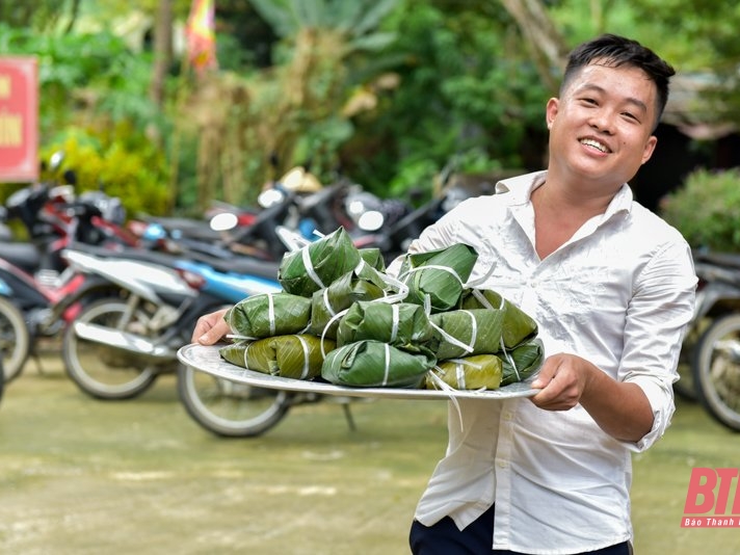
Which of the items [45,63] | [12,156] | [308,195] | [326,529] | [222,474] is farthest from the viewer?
[45,63]

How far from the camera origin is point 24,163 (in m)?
10.8

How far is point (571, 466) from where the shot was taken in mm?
2180

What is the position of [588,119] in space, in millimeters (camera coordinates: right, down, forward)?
(367, -266, 2118)

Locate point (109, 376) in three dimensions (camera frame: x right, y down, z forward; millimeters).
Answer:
(-1637, 624, 7974)

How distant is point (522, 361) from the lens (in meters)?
1.99

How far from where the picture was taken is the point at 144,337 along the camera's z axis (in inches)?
295

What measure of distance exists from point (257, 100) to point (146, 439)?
7646 millimetres

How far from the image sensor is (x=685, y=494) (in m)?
5.64

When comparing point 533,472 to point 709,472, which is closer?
point 533,472

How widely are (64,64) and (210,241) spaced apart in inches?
276

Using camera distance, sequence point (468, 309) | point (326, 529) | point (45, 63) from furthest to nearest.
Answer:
point (45, 63)
point (326, 529)
point (468, 309)

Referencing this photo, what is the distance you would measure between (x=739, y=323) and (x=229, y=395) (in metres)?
2.85

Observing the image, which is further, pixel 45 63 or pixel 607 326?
pixel 45 63

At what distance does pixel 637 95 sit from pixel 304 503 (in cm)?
359

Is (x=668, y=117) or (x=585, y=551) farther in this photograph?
(x=668, y=117)

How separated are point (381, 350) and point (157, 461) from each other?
458 centimetres

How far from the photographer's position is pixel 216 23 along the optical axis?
63.2ft

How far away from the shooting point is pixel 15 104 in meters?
10.9

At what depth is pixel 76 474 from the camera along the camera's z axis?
19.5ft

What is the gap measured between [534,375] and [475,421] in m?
0.25

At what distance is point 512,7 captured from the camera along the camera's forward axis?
10988 mm

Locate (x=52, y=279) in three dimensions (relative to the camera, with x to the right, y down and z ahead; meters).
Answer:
(-2.19, 0.01, 8.74)
